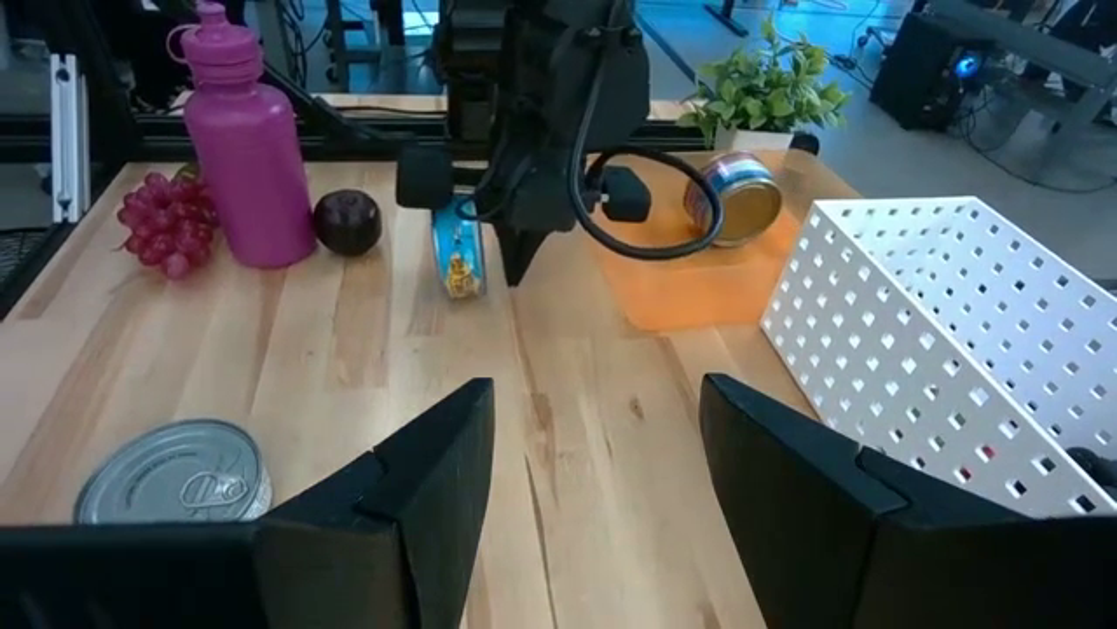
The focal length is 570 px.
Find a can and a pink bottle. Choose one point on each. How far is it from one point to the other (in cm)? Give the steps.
Can: at (184, 474), depth ≈ 30.3 cm
Pink bottle: at (238, 114), depth ≈ 39.7 cm
Offset in the image plane ≈ 22.7 cm
Depth offset = 39.7 - 30.3 = 9.4 cm
Straight-line distance = √(offset in the image plane² + depth offset²) = √(22.7² + 9.4²) = 24.6 cm
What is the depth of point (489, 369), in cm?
41.8
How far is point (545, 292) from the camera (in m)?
0.487
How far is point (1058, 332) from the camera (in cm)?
37.0
